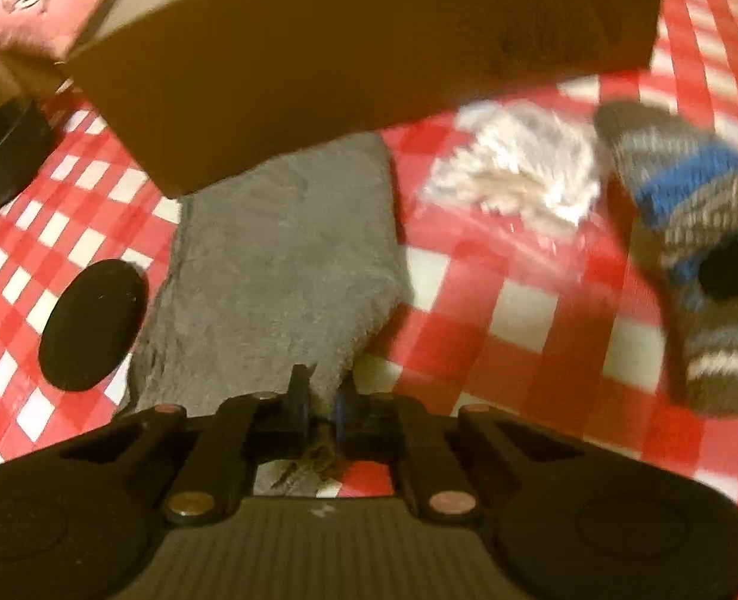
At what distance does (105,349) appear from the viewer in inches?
8.33

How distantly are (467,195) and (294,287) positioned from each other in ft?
0.304

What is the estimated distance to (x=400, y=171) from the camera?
0.749ft

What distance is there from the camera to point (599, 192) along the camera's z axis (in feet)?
0.637

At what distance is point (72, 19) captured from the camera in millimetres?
295

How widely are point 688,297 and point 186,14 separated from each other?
0.235 meters

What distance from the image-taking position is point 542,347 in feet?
0.574

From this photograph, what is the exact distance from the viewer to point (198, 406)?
18.1cm

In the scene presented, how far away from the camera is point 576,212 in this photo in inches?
7.08

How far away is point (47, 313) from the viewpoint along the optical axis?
0.238 metres

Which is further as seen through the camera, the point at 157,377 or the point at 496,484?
the point at 157,377

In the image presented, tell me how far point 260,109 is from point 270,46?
39mm

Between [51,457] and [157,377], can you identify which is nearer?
[51,457]

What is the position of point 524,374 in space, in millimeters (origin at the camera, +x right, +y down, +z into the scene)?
(64, 31, 172)

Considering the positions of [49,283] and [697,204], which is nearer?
[697,204]

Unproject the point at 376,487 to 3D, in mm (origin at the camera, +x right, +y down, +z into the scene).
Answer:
(4, 73, 163)

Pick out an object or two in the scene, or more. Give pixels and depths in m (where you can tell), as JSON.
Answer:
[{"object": "brown box", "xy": [366, 49], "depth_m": 0.193}, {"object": "flat grey cloth", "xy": [277, 258], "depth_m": 0.212}, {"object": "black oval disc", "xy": [91, 324], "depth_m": 0.218}, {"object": "knit hat", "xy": [717, 245]}]

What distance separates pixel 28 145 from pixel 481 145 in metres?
0.385
